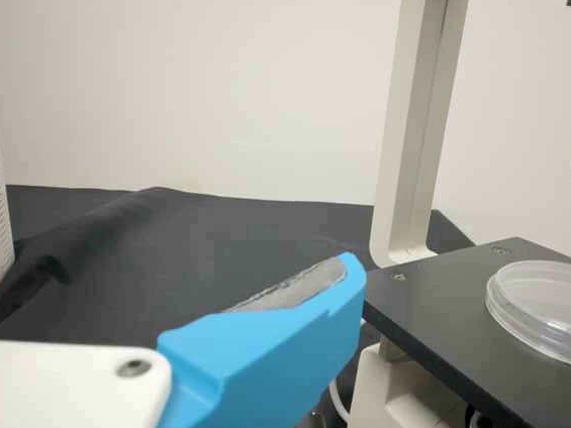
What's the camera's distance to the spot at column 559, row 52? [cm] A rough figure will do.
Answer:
approx. 83cm
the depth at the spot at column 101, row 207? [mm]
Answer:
approx. 790mm
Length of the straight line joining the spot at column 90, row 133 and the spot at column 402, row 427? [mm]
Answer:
approx. 955mm
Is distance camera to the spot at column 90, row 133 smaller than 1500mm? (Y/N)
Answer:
Y
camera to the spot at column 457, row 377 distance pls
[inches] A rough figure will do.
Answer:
approx. 8in
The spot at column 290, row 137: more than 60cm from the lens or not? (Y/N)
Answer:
Y
